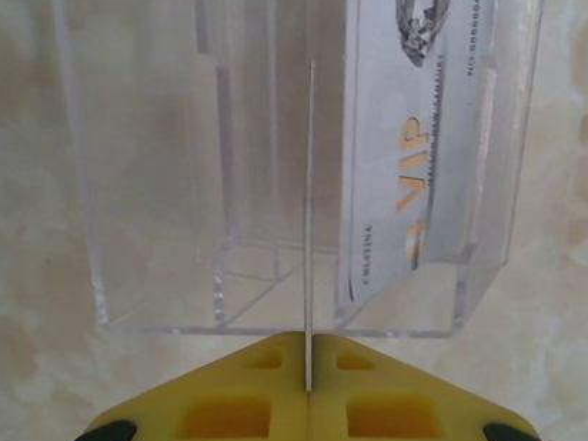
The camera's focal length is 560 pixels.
Side offset from my fingertips to the pale grey credit card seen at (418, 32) (mm)? Count right as positive. +28
Estimate how much forward motion is left before the fingertips draw level with the pale grey credit card. Report lengths in mm. 75
